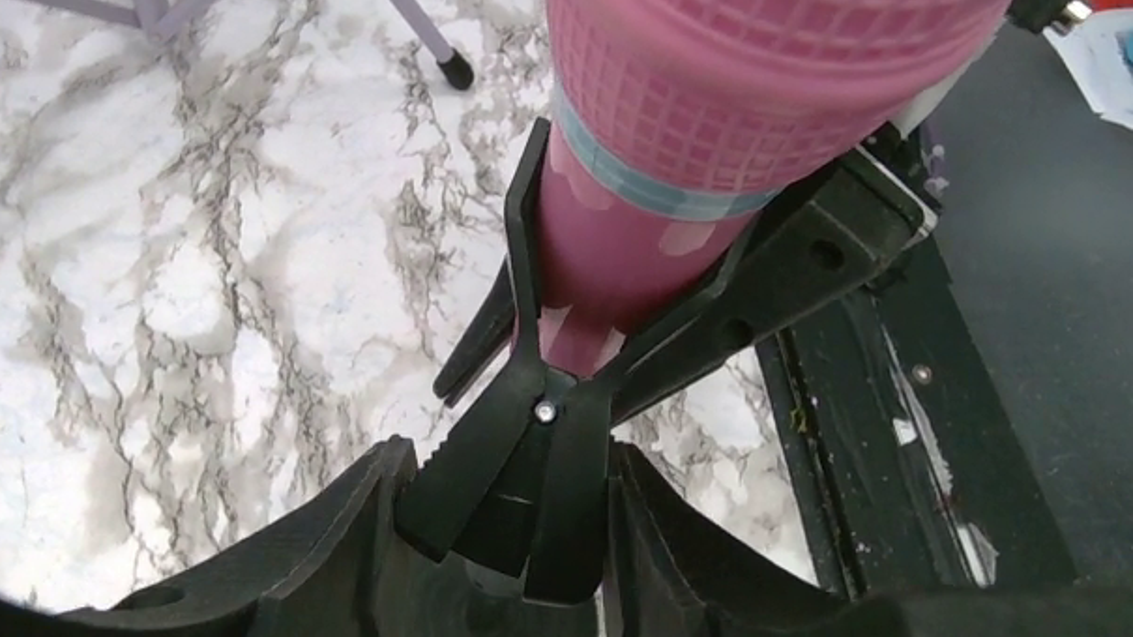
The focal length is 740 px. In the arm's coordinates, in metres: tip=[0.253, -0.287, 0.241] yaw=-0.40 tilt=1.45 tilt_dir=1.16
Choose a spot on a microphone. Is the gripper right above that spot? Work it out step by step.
Microphone: pixel (735, 45)
Spot straight below the gripper: (506, 461)
Gap right in the image ≈ 0.021 m
Gap up in the image ≈ 0.011 m
Image right, in the arm's axes = (cos(yaw), sin(yaw)) = (cos(-0.40), sin(-0.40)) = (0.921, -0.389)
Image up, in the arm's axes = (-sin(yaw), cos(yaw)) = (0.389, 0.921)
Move = gap right · image right + gap up · image up = 0.021 · (0.921, -0.389) + 0.011 · (0.389, 0.921) = (0.024, 0.002) m
New position = tip + move = (0.253, -0.287) + (0.024, 0.002) = (0.277, -0.285) m
Distance to move = √(0.024² + 0.002²) = 0.024 m
Lined up (within 0.02 m)? 0.024 ≥ 0.02, so no
